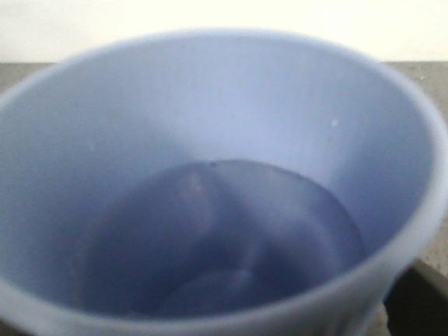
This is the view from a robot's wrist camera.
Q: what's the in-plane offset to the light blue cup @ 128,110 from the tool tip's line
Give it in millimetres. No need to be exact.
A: left by 34mm, up by 52mm
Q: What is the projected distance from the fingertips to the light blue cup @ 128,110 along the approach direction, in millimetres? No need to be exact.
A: roughly 7mm
